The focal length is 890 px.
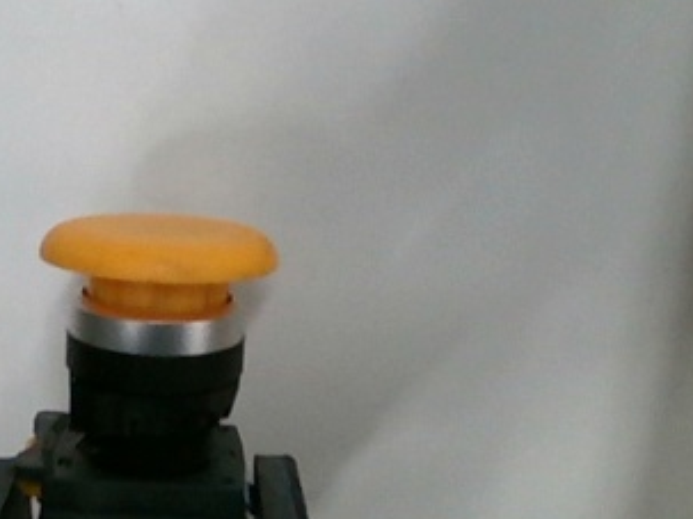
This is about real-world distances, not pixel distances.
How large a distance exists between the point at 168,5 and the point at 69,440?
0.087 m

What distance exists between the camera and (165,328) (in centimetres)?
13.7

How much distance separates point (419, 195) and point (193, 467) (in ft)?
0.266

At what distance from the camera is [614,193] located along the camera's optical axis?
20.1 centimetres

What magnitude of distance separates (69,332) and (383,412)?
87mm

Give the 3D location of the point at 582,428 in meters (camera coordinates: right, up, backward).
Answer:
(0.052, -0.038, -0.214)

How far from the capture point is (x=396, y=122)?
0.619 ft

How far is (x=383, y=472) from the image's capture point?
0.687 feet

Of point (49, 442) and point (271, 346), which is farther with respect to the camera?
point (271, 346)

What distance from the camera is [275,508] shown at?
141 mm

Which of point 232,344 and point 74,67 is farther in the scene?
point 74,67

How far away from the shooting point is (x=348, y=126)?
18.7cm

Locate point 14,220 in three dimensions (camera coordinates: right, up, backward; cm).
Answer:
(-6.9, 0.8, -17.7)

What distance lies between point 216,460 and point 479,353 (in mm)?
81

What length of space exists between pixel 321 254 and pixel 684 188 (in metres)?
0.079

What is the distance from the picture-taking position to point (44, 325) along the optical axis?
18.5 cm

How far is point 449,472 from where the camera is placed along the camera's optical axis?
0.212 meters

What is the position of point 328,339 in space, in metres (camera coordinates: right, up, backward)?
(-0.005, -0.017, -0.199)

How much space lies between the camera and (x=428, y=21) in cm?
18.4

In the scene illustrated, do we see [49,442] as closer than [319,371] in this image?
Yes

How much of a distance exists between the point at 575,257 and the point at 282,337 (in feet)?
0.216

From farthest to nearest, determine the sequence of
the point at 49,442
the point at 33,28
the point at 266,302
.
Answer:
the point at 266,302, the point at 33,28, the point at 49,442

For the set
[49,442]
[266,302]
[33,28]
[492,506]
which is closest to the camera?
[49,442]
